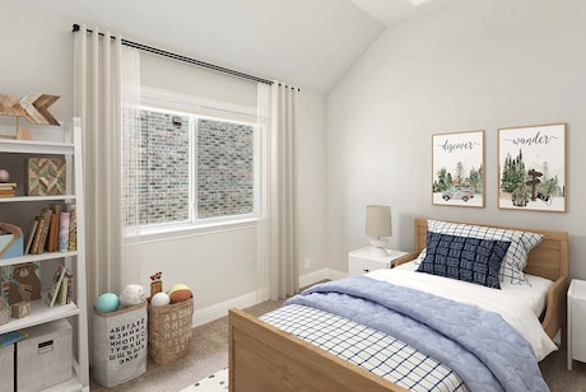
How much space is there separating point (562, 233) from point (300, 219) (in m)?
2.61

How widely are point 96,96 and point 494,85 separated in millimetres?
3171

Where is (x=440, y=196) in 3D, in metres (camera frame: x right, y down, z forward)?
(1.46, 0.00, 3.30)

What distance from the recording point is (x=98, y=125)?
8.69 ft

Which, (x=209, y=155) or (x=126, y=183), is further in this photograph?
(x=209, y=155)

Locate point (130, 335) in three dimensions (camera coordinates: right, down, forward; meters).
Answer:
(-1.06, 0.92, 2.56)

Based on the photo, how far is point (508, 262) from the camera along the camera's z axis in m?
2.50

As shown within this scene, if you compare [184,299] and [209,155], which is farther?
[209,155]

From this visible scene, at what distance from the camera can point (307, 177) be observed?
422cm

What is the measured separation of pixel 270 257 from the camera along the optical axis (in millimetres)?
3811

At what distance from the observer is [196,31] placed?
9.65 feet

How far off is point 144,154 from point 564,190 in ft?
11.3

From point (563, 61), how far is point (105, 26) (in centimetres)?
349

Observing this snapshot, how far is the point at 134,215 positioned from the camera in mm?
2857

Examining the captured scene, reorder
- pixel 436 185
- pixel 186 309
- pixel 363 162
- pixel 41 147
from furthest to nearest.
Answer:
1. pixel 363 162
2. pixel 436 185
3. pixel 186 309
4. pixel 41 147

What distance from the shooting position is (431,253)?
2.76 m

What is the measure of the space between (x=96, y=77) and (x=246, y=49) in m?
1.28

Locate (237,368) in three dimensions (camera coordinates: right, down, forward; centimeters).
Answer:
(-28, 91, 197)

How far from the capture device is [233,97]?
3.51m

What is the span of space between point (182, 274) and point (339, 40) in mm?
2770

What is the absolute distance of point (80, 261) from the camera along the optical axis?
2294 millimetres

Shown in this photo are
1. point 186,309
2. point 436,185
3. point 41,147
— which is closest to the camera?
point 41,147

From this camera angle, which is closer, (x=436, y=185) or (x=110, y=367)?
(x=110, y=367)
